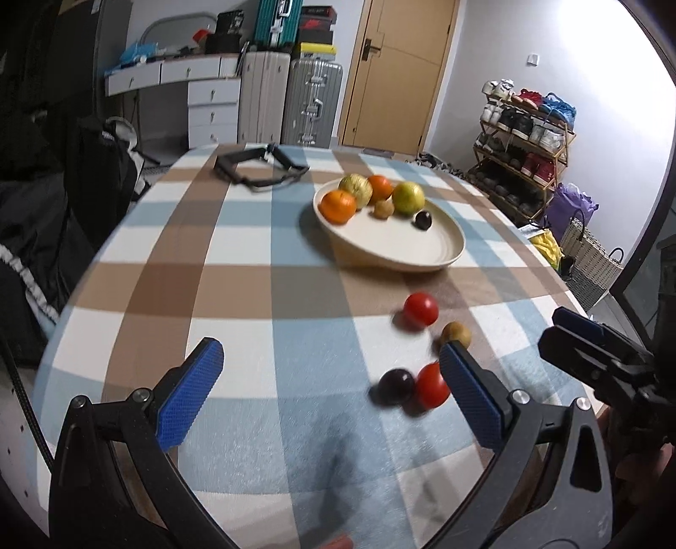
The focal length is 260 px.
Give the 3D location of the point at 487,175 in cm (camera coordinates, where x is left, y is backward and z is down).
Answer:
(-114.5, -158.1, -66.1)

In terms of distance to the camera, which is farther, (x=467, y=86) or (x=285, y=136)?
(x=467, y=86)

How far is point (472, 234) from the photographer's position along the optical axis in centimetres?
38.2

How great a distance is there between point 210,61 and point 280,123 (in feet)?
2.249

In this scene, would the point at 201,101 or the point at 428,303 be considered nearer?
the point at 428,303

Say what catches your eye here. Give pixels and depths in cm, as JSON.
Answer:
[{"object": "dark plum", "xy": [396, 384], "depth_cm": 15.4}, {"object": "cream plate", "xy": [427, 247], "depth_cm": 31.6}, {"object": "brown fruit", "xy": [456, 333], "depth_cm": 19.0}, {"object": "shoe rack", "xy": [524, 139], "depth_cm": 114.3}]

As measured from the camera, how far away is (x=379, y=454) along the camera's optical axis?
0.132m

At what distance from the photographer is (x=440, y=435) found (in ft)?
0.471

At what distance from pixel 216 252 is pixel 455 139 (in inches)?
101.70

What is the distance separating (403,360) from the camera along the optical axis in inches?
7.55

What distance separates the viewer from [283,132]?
5.323ft

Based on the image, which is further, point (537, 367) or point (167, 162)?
point (167, 162)

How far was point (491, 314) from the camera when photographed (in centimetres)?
24.6

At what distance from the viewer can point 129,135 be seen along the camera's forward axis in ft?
2.118

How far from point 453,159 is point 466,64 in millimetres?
1051

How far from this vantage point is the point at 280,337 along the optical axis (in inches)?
7.49

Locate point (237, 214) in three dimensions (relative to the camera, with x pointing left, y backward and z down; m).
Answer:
(0.118, -0.307, -0.063)

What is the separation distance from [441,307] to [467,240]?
0.176 metres
